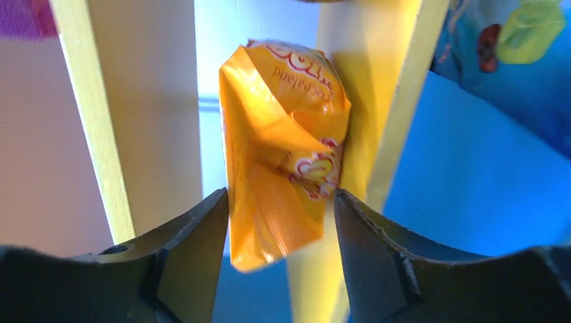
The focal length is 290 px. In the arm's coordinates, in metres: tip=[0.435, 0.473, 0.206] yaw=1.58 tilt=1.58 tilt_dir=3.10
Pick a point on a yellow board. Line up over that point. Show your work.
Yellow board: at (377, 101)
Going straight down, the gripper lands at: (280, 195)
Gap right in the image ≈ 0.040 m
Gap up in the image ≈ 0.031 m
Image right, in the arm's axes = (cos(yaw), sin(yaw)) = (cos(1.58), sin(1.58)) = (-0.009, 1.000)
Image up, in the arm's axes = (-sin(yaw), cos(yaw)) = (-1.000, -0.009)
Move = gap right · image right + gap up · image up = 0.040 · (-0.009, 1.000) + 0.031 · (-1.000, -0.009) = (-0.031, 0.040) m
Goal = tip + move = (0.435, 0.473) + (-0.031, 0.040) = (0.404, 0.513) m
Distance to move = √((-0.031)² + 0.040²) = 0.051 m
Lined up already (within 0.02 m)? 0.051 ≥ 0.02, so no
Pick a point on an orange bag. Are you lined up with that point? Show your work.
Orange bag: at (279, 149)
Going straight down, the gripper lands at: (280, 195)
Gap right in the image ≈ 0.009 m
Gap up in the image ≈ 0.023 m
Image right, in the arm's axes = (cos(yaw), sin(yaw)) = (cos(1.58), sin(1.58)) = (-0.009, 1.000)
Image up, in the arm's axes = (-sin(yaw), cos(yaw)) = (-1.000, -0.009)
Move = gap right · image right + gap up · image up = 0.009 · (-0.009, 1.000) + 0.023 · (-1.000, -0.009) = (-0.023, 0.009) m
Goal = tip + move = (0.435, 0.473) + (-0.023, 0.009) = (0.412, 0.482) m
Distance to move = √((-0.023)² + 0.009²) = 0.025 m
Lined up (within 0.02 m)? 0.025 ≥ 0.02, so no
